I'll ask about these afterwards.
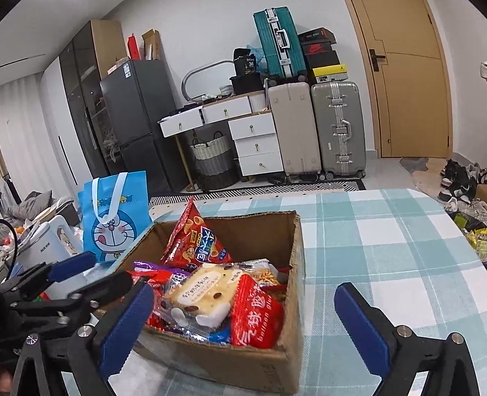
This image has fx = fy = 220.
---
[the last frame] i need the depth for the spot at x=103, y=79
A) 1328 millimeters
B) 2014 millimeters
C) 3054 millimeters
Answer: B) 2014 millimeters
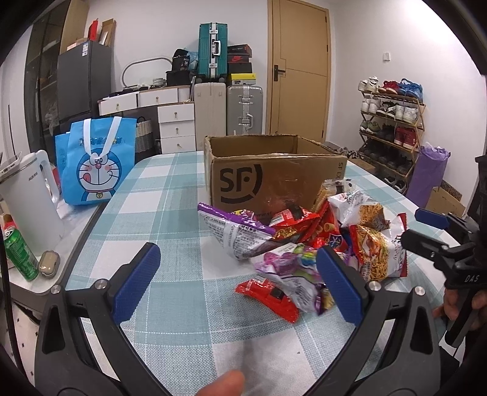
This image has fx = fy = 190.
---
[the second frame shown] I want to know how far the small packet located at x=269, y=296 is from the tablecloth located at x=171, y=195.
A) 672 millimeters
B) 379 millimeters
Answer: B) 379 millimeters
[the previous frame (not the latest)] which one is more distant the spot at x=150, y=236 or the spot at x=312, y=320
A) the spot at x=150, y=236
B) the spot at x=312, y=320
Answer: A) the spot at x=150, y=236
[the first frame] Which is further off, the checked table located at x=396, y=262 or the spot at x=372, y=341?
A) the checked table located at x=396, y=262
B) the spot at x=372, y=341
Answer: A) the checked table located at x=396, y=262
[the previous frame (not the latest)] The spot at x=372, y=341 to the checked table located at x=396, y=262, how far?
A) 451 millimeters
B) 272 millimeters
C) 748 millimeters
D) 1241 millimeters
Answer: B) 272 millimeters
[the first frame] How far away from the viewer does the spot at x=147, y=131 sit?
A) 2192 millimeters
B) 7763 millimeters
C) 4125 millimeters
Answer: A) 2192 millimeters
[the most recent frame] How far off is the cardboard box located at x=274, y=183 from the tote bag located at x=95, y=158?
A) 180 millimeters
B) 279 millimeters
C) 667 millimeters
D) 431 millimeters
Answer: C) 667 millimeters
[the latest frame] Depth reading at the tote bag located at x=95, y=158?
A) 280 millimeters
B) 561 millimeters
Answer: B) 561 millimeters
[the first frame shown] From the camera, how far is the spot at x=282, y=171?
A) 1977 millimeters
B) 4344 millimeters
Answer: A) 1977 millimeters
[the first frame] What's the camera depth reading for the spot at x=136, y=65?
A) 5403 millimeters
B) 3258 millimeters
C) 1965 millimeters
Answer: C) 1965 millimeters
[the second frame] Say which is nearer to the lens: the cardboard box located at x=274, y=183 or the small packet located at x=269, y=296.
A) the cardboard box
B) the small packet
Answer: B) the small packet
